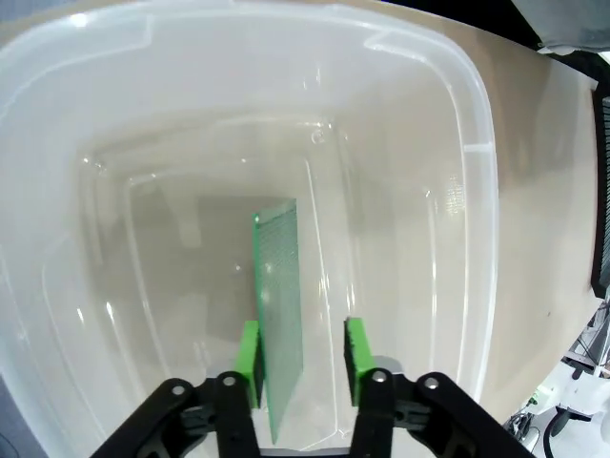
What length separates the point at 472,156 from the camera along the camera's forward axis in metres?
0.147

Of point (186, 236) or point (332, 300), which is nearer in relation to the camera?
point (186, 236)

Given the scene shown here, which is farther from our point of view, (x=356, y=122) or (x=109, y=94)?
(x=356, y=122)

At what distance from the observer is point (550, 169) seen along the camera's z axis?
1.272ft

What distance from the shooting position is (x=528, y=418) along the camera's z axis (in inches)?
33.42

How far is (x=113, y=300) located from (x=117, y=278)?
1.3cm

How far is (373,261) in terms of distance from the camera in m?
0.247

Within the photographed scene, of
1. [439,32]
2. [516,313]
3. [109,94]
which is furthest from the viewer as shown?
[516,313]

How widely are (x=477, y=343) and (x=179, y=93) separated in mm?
216

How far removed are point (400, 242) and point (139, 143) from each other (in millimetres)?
195

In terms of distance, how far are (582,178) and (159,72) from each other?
655 mm

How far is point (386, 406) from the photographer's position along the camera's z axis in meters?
0.089

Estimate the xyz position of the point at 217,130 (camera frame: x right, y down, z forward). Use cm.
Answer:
(-4.9, -5.7, 18.2)

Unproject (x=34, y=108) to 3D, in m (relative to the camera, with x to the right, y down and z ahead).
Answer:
(-0.143, -0.066, 0.132)

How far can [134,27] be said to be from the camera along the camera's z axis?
149mm

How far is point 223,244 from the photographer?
0.196m

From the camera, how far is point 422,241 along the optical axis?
0.886 ft

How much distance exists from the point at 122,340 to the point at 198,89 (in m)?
0.150

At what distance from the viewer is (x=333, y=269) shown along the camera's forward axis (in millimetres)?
234

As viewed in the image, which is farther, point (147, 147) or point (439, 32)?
point (439, 32)

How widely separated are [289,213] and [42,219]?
0.141 metres

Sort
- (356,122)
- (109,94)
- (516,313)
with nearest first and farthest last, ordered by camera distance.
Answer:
1. (109,94)
2. (356,122)
3. (516,313)

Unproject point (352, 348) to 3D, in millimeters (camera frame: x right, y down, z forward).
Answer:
(18, 44, 126)
